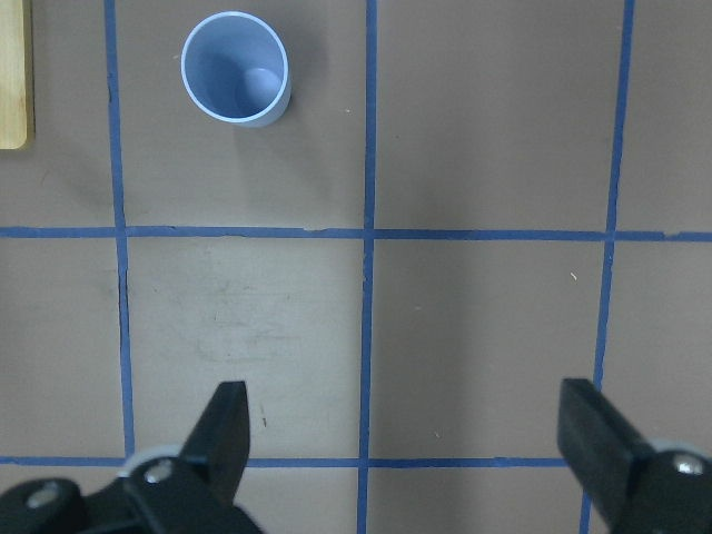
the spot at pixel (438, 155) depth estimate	500mm
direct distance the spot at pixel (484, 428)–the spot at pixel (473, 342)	94mm
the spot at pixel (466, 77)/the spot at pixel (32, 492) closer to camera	the spot at pixel (32, 492)
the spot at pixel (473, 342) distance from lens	526mm
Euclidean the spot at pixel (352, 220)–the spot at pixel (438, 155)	104mm
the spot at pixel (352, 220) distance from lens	506mm
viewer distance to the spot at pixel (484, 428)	539mm
